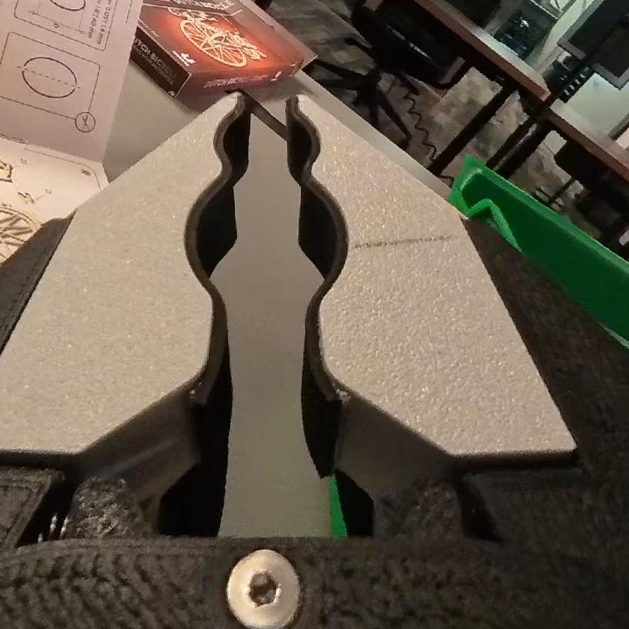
### How far off is pixel (346, 595) from pixel (232, 310) (centimeters)?
20.0 centimeters

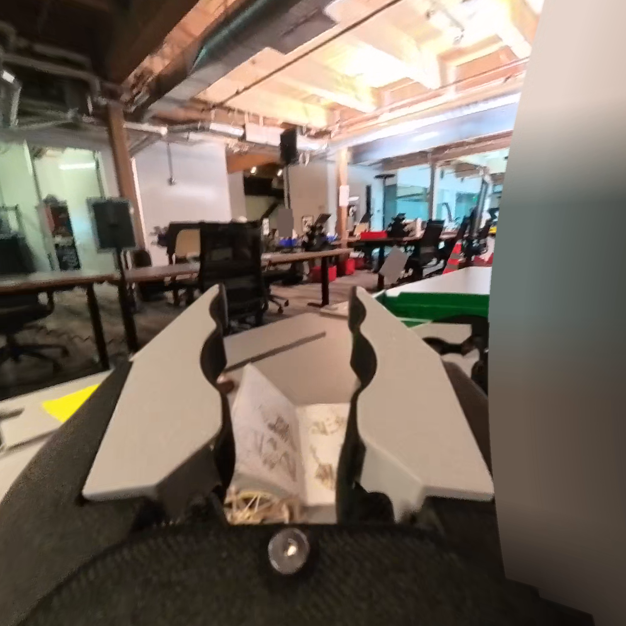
### How far off is pixel (464, 258) from the booklet located at (282, 437) (centimeters)?
480.6 centimeters

